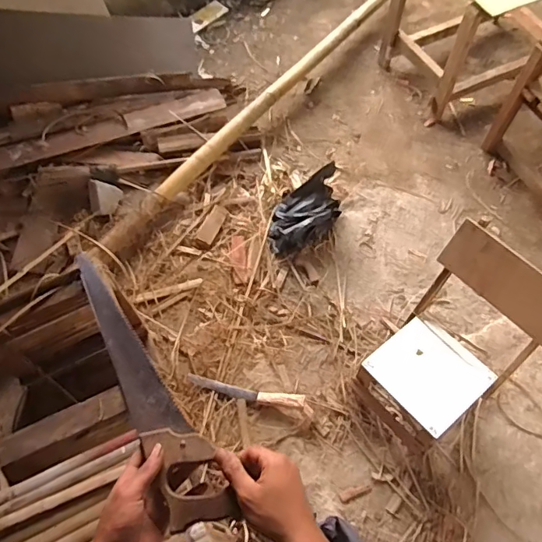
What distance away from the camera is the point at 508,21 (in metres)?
2.345

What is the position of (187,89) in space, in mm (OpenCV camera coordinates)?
(-366, -786, 2133)

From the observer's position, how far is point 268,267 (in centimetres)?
177.6

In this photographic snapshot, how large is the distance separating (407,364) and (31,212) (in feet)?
4.824

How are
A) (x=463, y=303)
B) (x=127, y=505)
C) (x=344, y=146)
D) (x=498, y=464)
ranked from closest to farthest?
1. (x=127, y=505)
2. (x=498, y=464)
3. (x=463, y=303)
4. (x=344, y=146)

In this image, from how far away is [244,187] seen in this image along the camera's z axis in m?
1.957

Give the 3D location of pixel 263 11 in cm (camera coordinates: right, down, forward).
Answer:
(-3.8, -131.9, 251.3)

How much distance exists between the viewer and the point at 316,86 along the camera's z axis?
2271 mm

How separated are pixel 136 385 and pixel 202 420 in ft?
3.090

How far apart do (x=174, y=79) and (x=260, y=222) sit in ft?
2.534

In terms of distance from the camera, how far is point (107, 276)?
4.185 ft

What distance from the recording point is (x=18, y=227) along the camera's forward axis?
1.818m

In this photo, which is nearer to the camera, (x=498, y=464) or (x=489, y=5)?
(x=498, y=464)

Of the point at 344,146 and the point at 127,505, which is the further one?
the point at 344,146

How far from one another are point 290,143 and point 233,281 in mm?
723

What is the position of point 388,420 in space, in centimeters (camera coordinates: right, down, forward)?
(36.8, 47.0, 147.9)

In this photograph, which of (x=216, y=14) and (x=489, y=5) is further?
(x=216, y=14)

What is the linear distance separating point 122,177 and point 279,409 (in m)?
1.090

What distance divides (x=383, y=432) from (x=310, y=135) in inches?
50.97

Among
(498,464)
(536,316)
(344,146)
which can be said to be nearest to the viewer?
(536,316)

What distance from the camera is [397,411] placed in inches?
59.60

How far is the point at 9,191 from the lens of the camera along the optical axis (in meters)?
1.995

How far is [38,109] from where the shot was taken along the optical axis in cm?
201.4
